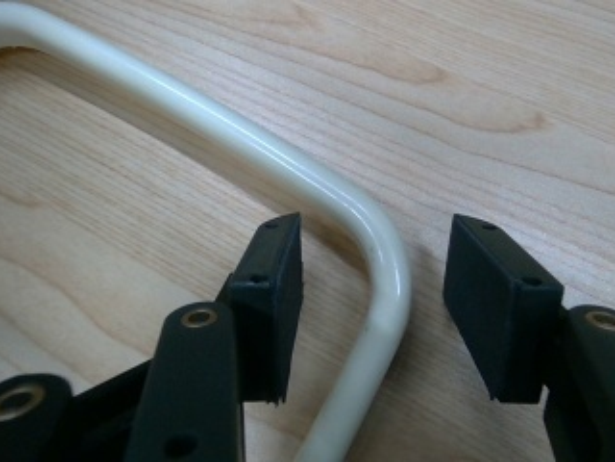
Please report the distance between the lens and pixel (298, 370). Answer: About 10.7cm.
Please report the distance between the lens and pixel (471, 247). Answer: About 8.0cm.
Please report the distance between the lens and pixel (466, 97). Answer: About 12.6cm.
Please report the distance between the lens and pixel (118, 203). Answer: About 12.3cm.
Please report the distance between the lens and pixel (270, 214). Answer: About 11.9cm.
